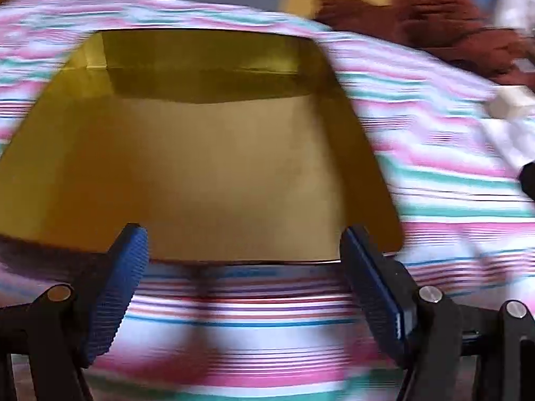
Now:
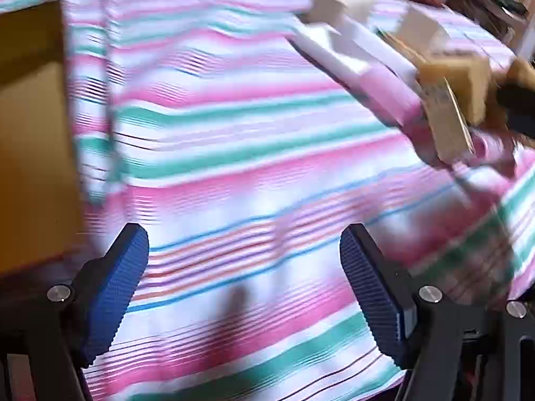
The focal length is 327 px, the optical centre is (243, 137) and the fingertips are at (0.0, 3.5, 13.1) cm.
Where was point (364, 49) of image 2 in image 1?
[529, 148]
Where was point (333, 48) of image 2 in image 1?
[509, 142]
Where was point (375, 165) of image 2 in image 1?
[526, 241]
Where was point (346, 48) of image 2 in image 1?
[516, 144]
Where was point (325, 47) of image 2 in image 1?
[503, 139]
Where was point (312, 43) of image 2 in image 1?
[494, 134]
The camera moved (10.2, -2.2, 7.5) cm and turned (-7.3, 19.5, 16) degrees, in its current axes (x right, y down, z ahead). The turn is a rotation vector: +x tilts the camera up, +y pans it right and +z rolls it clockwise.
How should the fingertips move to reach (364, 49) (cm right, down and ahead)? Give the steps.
In image 1: (529, 148)
Lens distortion: too large to triangulate
Estimated depth ≈ 32.6 cm
Right of the camera ≈ 13.0 cm
Down from the camera ≈ -9.5 cm
Offset = (right, down, depth) - fingertips = (13.0, -9.5, 32.6) - (0.0, 3.5, 13.1) = (13.0, -13.0, 19.5) cm
Is that point where the fingertips would close? no
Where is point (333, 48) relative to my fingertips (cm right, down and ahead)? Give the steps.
In image 1: (509, 142)
Lens distortion: too large to triangulate
Estimated depth ≈ 32.9 cm
Right of the camera ≈ 9.7 cm
Down from the camera ≈ -9.5 cm
Offset = (right, down, depth) - fingertips = (9.7, -9.5, 32.9) - (0.0, 3.5, 13.1) = (9.7, -13.0, 19.8) cm
Is that point where the fingertips would close? no
